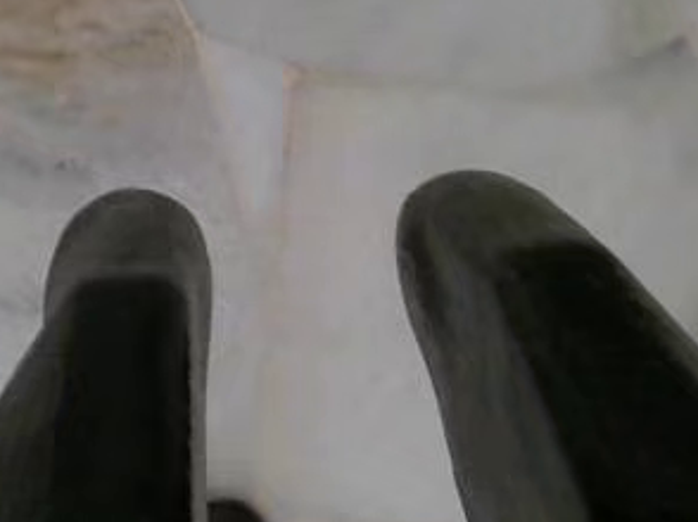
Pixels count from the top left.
- How far from the camera would you say pixel (573, 53) is in inches?
- 28.1 inches
- camera to pixel (433, 243) distance pls
[inches]
- 3.6 inches
- What's the range from the camera to pixel (357, 473) in inches?
- 26.1 inches
- What is the distance between the camera and pixel (309, 478) in inches?
- 26.0 inches
- Please report the distance between the lens and pixel (696, 176). [inches]
- 27.8 inches
- Camera distance of pixel (514, 1) in inches?
- 28.2 inches
- i need the depth for pixel (331, 22)
[inches]
- 27.8 inches
